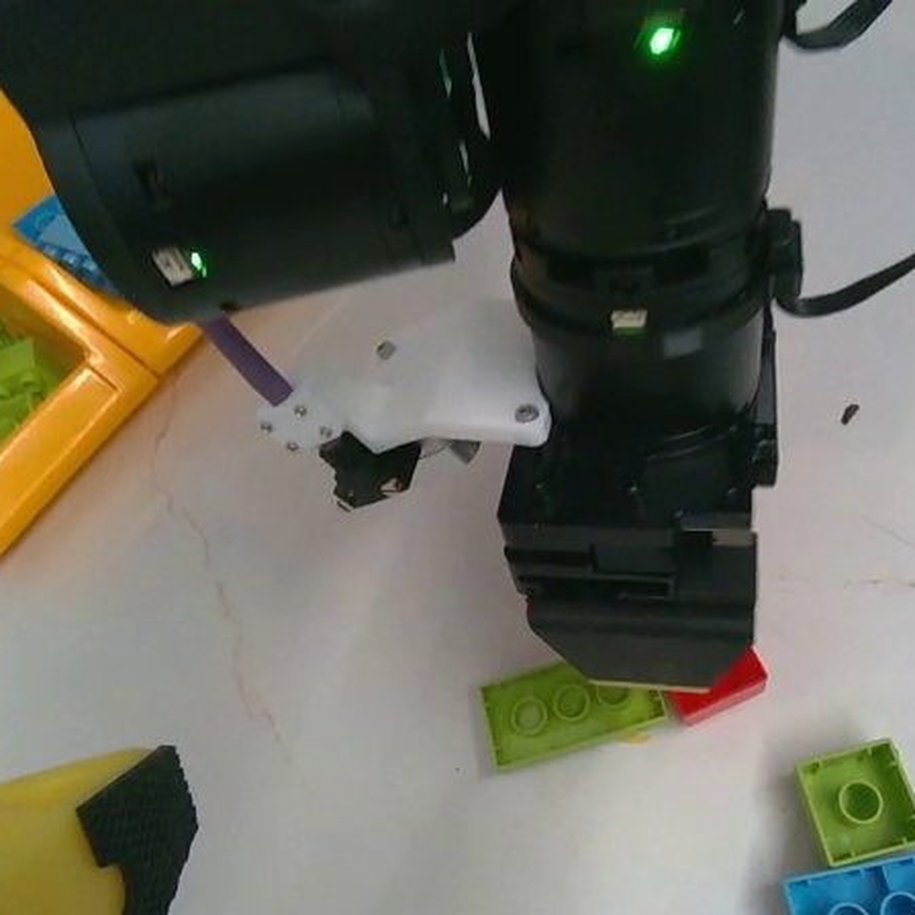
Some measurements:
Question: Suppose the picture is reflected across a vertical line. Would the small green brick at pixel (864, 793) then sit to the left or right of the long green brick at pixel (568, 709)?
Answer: Left

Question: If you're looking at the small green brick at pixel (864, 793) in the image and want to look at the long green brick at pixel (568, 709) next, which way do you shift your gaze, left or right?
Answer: Left

